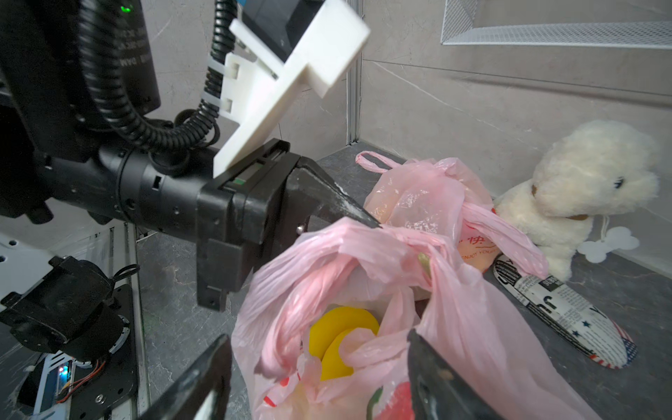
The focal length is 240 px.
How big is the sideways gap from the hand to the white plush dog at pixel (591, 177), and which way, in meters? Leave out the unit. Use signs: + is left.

-0.306

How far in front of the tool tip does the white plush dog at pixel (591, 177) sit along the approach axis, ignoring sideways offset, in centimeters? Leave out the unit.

19.8

